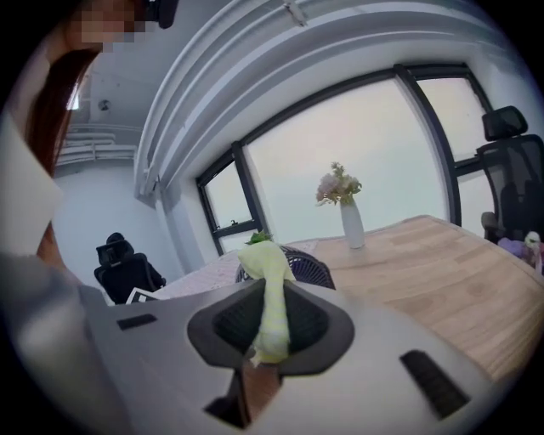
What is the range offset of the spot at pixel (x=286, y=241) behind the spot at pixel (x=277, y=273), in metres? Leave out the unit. 1.19
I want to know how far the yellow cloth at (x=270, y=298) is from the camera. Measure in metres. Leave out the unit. 0.09
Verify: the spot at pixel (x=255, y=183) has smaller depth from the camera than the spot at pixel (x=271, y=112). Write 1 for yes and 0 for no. 0
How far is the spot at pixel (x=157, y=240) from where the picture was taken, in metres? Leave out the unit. 1.71
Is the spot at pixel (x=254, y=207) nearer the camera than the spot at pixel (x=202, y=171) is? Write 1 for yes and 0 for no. 1
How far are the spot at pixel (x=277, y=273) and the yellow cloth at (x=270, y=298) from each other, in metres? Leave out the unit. 0.02
